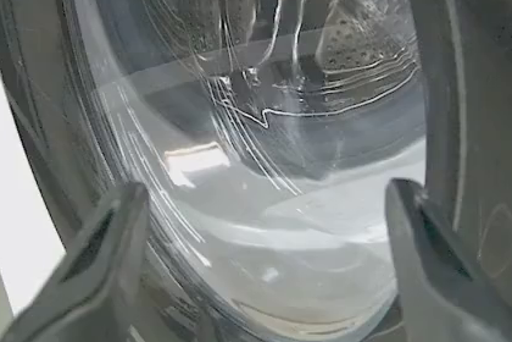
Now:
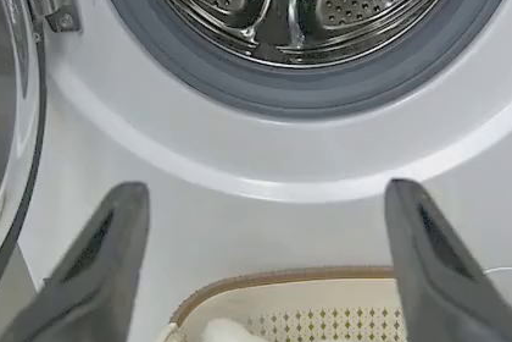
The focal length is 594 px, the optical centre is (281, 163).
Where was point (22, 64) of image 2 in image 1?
moved
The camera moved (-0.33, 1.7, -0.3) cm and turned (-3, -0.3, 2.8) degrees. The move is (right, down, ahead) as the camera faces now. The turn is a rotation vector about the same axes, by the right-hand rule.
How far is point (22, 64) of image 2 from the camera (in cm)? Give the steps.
Match in image 1: it moved, so can't triangulate
Depth ≈ 33.4 cm
